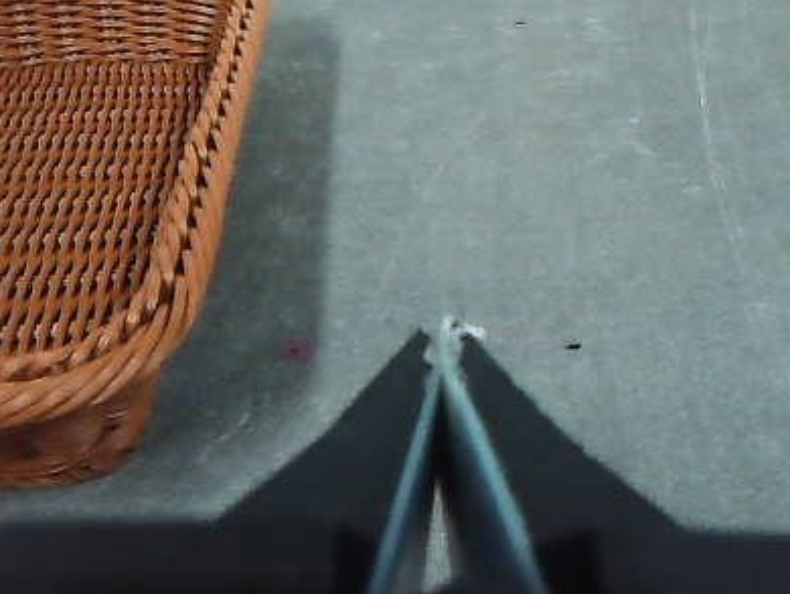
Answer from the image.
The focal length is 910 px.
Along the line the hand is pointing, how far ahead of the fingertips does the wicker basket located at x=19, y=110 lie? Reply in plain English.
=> Along where the gripper points, the separation between its tips and the wicker basket located at x=19, y=110 is 25.6 centimetres.
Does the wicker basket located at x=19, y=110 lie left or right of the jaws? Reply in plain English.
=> For alignment with the wicker basket located at x=19, y=110, the direction of travel is left.
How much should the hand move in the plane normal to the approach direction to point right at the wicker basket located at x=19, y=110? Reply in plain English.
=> In the gripper's frame, pointing the fingers straight at the wicker basket located at x=19, y=110 calls for a shift of 18.2 centimetres to the left and 4.3 centimetres down.
